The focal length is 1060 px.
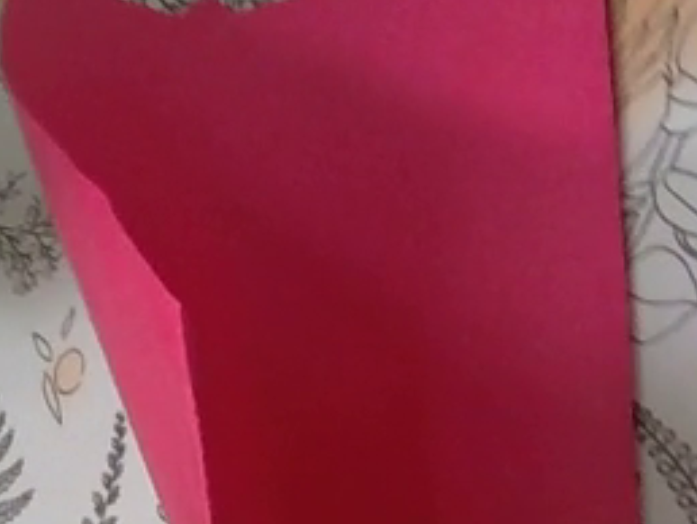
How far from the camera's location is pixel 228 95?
149 millimetres

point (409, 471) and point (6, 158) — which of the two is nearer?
point (409, 471)

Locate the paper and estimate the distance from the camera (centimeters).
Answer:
(390, 284), 12.3 centimeters

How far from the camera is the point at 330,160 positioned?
13.4 centimetres

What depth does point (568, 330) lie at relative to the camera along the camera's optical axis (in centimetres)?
11.1

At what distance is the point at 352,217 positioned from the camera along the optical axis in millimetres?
129

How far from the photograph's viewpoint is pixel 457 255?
0.12 meters

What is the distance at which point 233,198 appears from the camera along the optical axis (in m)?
0.14

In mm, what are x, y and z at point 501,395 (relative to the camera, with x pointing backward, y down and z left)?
(-112, 14, -15)

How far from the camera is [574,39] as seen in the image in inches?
4.80

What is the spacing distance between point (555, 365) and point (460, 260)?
0.055ft

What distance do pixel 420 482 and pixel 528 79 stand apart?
0.154ft

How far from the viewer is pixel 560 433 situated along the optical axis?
0.11 meters

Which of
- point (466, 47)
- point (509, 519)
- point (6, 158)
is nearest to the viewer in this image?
point (509, 519)

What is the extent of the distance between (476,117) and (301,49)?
3.2 cm

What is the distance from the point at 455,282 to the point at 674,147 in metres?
0.03

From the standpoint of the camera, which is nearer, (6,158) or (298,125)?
(298,125)

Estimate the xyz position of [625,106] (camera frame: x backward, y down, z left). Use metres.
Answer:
(-0.118, -0.017, -0.030)
